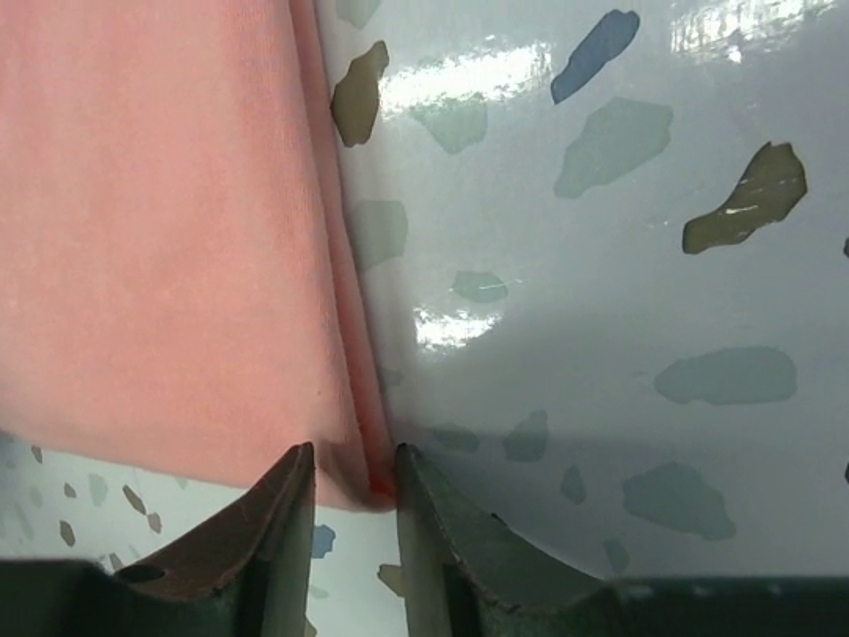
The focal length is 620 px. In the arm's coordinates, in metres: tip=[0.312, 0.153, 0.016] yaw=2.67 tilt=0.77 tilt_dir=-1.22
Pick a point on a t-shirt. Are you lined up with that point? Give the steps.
T-shirt: at (113, 234)
Where the gripper would land, going straight down: (354, 459)
Error right in the image ≈ -0.081 m
Error up in the image ≈ 0.047 m
Image right, in the arm's axes = (cos(yaw), sin(yaw)) = (cos(2.67), sin(2.67)) = (-0.891, 0.454)
Image up, in the arm's axes = (-sin(yaw), cos(yaw)) = (-0.454, -0.891)
Move = error right · image right + error up · image up = -0.081 · (-0.891, 0.454) + 0.047 · (-0.454, -0.891) = (0.051, -0.079) m
New position = tip + move = (0.312, 0.153) + (0.051, -0.079) = (0.363, 0.074) m
Length of the move = √(0.051² + (-0.079)²) = 0.094 m
Lined up (within 0.02 m)? 0.094 ≥ 0.02, so no
